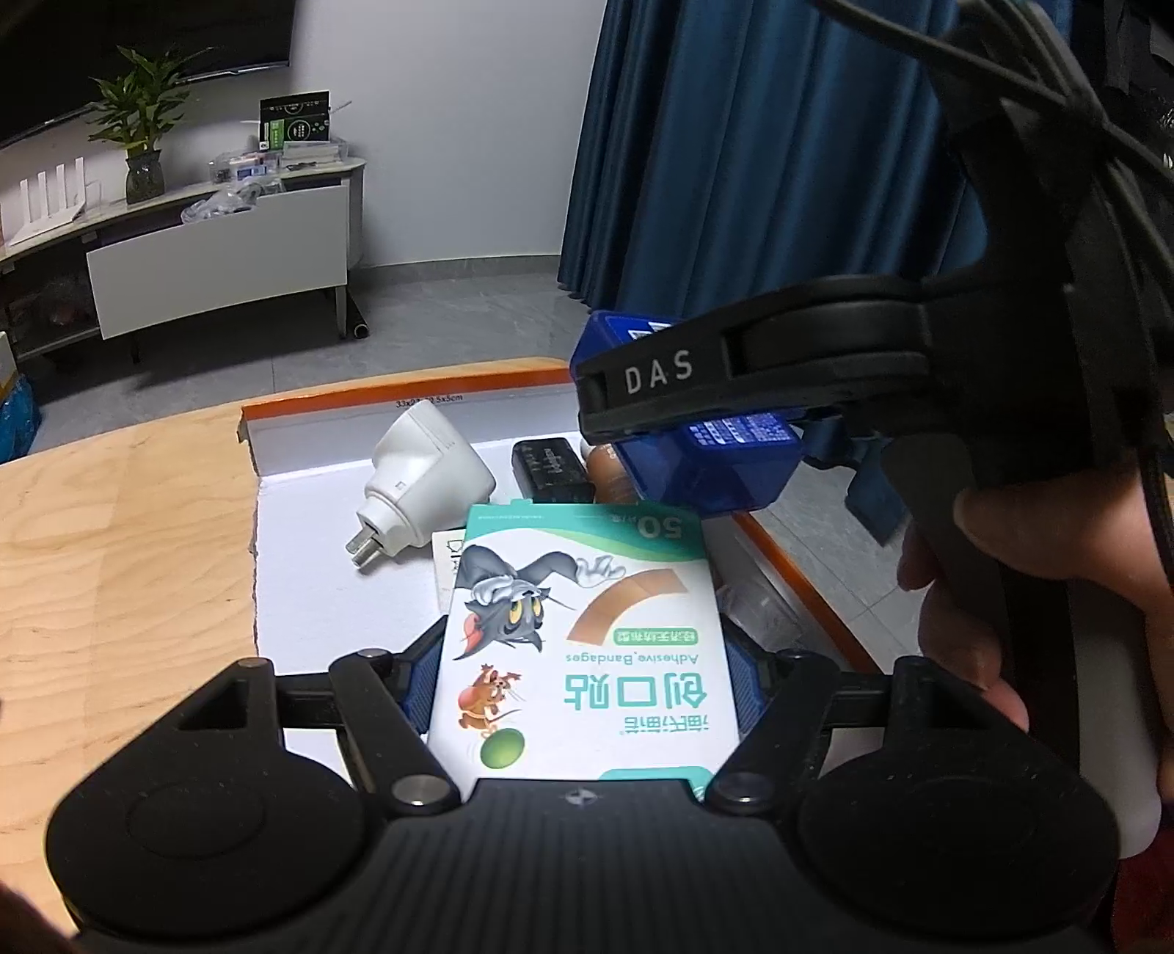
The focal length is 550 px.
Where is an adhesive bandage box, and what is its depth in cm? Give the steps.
Position in the image: (585, 654)
Edge pixels: (442, 649), (723, 649)
Size in pixels = 723 − 442 = 281 px
True size ≈ 6.7 cm
Distance from the camera = focal length × true size / size in pixels = 550 × 6.7 / 281 = 13.1 cm
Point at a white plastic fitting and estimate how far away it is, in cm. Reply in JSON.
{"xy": [425, 485], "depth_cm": 24.6}
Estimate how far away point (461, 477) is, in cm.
25.5
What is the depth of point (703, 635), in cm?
12.8
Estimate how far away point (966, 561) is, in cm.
11.1
